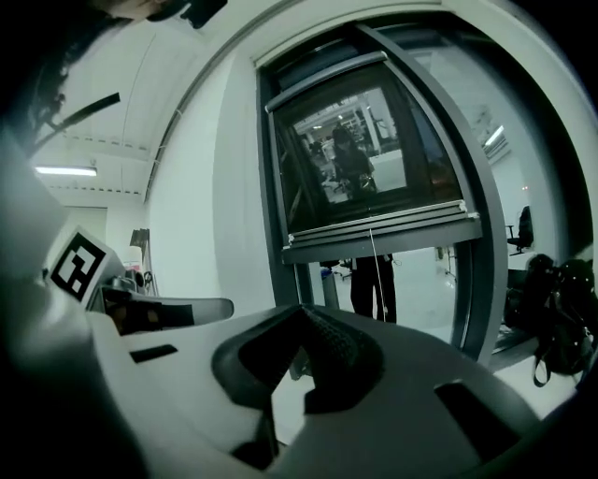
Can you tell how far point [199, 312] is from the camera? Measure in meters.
0.104
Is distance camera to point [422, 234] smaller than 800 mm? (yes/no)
yes
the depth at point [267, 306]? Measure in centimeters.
47.6
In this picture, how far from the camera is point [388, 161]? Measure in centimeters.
42.4
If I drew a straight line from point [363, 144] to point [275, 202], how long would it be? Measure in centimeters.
44.1
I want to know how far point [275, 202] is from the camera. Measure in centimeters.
62.7
